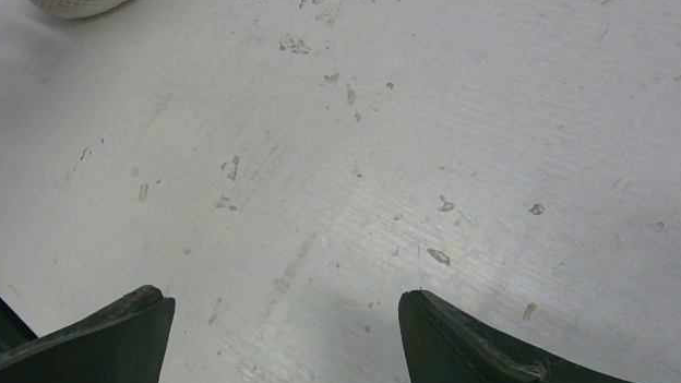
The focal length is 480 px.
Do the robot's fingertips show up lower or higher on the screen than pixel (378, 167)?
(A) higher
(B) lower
(B) lower
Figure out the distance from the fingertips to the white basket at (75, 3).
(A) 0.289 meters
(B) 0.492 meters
(A) 0.289 meters
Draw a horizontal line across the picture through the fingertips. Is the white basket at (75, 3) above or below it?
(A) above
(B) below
(A) above
